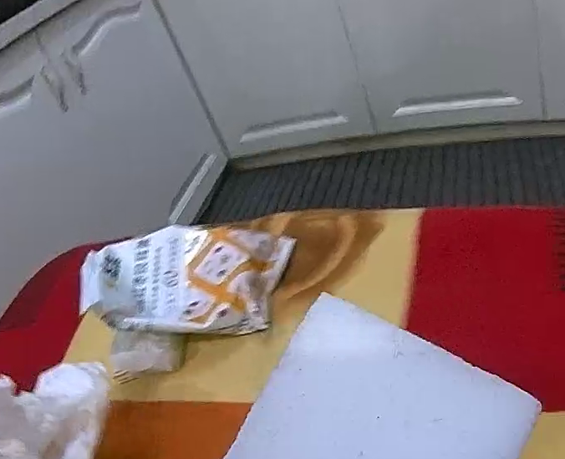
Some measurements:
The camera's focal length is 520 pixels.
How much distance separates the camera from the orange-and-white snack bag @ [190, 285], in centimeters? 31.6cm
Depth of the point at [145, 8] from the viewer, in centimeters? 122.7cm
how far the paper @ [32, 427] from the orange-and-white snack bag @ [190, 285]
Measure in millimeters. 146mm
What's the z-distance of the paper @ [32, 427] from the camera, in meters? 0.185m
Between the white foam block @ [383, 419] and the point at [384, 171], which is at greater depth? the point at [384, 171]
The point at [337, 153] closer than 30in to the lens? no
